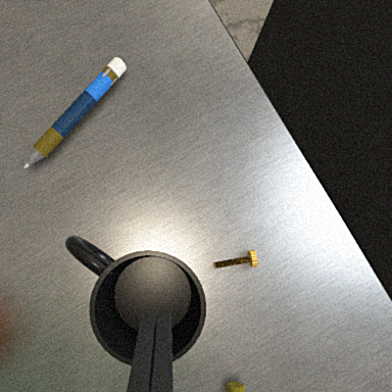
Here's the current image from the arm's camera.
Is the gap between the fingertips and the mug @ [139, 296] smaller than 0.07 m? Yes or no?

No.

